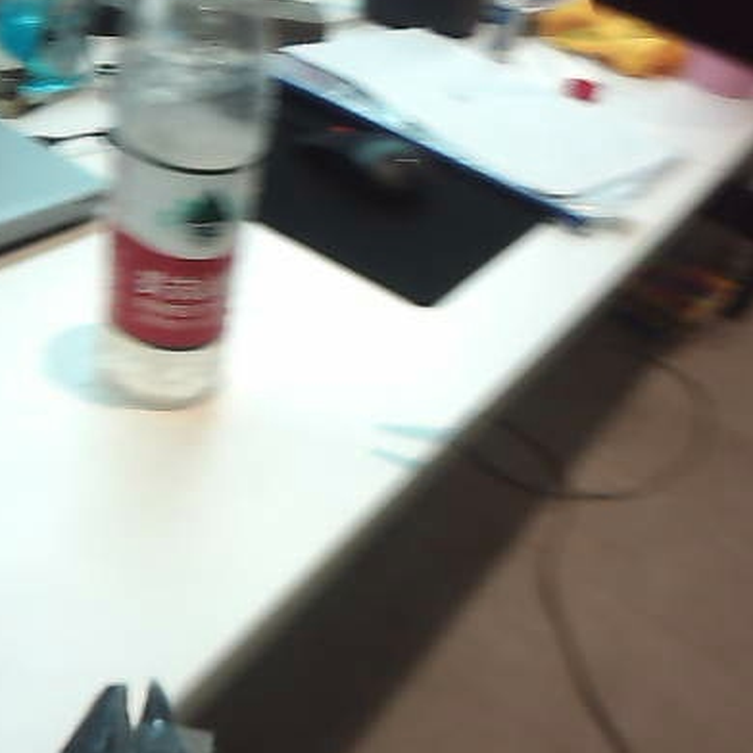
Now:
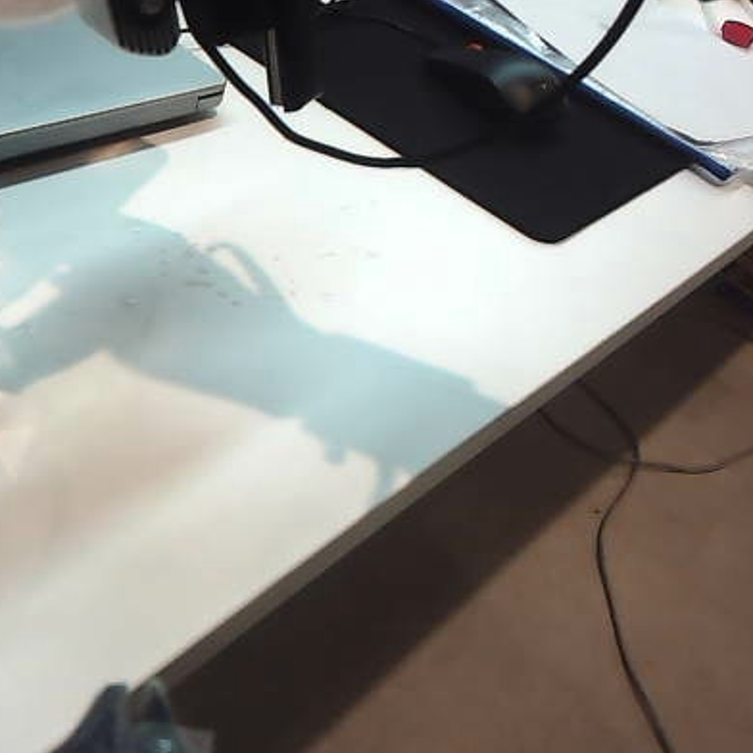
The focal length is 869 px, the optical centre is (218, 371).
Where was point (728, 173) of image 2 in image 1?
[583, 221]
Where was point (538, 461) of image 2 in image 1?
[474, 506]
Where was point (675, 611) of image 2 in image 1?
[625, 635]
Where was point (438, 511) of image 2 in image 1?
[386, 569]
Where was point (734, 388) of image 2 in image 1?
[646, 410]
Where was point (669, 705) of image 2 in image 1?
[634, 731]
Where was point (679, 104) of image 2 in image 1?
[532, 162]
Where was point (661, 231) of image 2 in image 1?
[529, 280]
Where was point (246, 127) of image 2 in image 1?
hidden
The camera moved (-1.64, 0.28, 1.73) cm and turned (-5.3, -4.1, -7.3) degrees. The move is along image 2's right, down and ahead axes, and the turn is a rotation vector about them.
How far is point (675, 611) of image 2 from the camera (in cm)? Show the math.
Same point in image 1: (625, 635)
Lens distortion: small
Corrected for the turn = (625, 635) rotated by (5.3, 4.1, 7.3) degrees = (659, 611)
Parallax in x = 659 - 675 = -16 px
Pixels from centre = 659 - 218 = 441 px
Depth = (focal length · move right - pixels from centre · move ahead) / parallax = (869 · (-1.64) - 441 · 1.73) / (-16) = (-1425.16 - 762.93) / (-16) = -2188.09 / (-16) = 136.8 cm
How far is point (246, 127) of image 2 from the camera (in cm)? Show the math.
Same point in image 1: hidden, so can't triangulate
Depth by eye ≈ 53.0 cm
